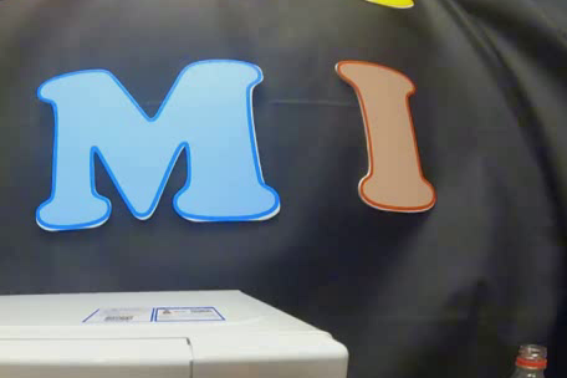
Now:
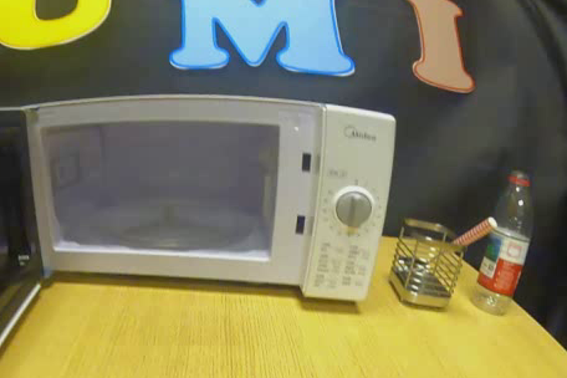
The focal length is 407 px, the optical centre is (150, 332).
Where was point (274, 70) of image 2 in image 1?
[171, 222]
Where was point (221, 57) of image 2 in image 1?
[101, 210]
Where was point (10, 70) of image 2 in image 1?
out of view
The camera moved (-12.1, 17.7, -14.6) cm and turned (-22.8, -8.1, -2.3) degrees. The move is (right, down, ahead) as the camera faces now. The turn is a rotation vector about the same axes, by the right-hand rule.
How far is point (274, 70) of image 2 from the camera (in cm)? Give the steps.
Match in image 1: (171, 222)
Lens distortion: too large to triangulate
Estimated depth ≈ 57.3 cm
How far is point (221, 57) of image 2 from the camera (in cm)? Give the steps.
Match in image 1: (101, 210)
Lens distortion: too large to triangulate
Estimated depth ≈ 59.0 cm
